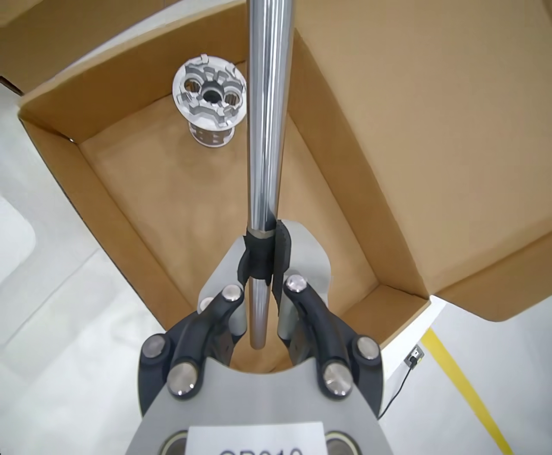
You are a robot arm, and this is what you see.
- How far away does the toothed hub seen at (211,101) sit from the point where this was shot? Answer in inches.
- 6.5 in
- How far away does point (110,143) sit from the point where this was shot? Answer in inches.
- 7.4 in
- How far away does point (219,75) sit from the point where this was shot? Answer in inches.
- 6.0 in
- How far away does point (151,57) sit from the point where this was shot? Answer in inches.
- 5.8 in
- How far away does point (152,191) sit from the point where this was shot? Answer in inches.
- 7.8 in
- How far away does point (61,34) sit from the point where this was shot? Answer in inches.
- 5.8 in
